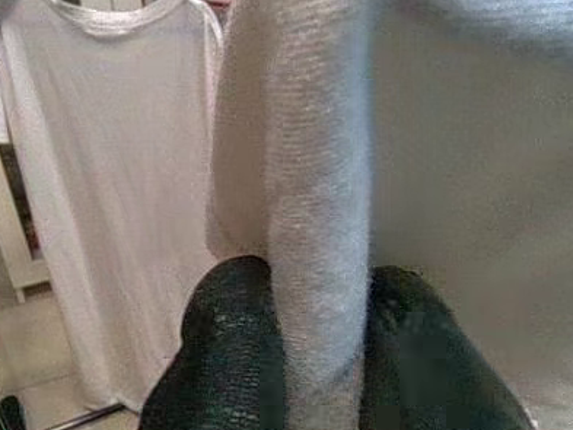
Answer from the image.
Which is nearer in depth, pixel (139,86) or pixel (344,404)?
pixel (344,404)
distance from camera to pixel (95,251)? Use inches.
36.6
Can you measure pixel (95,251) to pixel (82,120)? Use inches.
8.8
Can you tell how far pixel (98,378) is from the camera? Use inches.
41.5
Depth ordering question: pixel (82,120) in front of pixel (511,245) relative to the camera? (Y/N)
N
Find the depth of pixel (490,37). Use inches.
2.4
